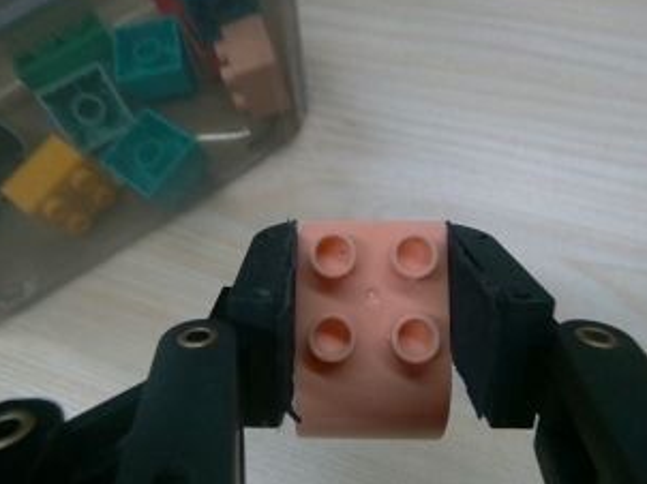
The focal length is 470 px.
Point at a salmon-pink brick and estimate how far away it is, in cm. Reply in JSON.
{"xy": [371, 326], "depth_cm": 9.7}
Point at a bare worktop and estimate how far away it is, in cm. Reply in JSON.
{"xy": [570, 133], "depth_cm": 20.9}
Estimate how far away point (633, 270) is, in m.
0.185
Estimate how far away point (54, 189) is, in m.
0.155
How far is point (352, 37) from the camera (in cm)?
24.3
